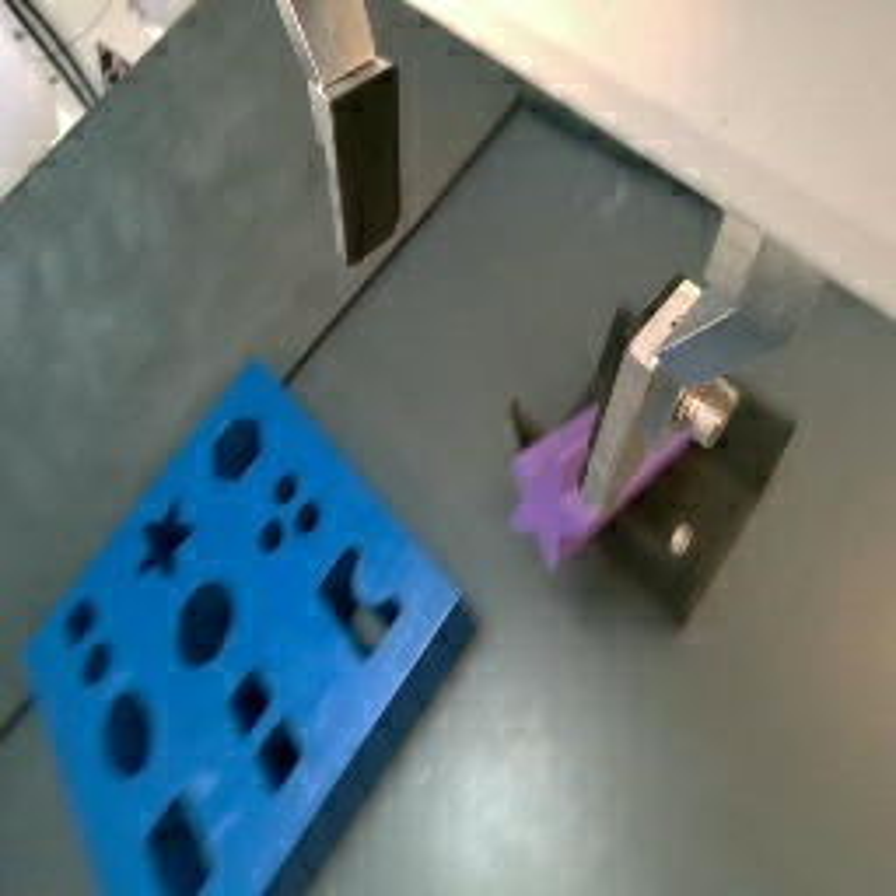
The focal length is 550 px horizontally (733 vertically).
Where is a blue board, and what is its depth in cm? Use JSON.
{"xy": [225, 687], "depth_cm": 33.1}
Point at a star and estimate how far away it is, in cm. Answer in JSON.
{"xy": [166, 537], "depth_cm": 40.1}
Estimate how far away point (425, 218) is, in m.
0.50
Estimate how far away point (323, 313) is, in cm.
47.5
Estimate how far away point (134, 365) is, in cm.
43.2
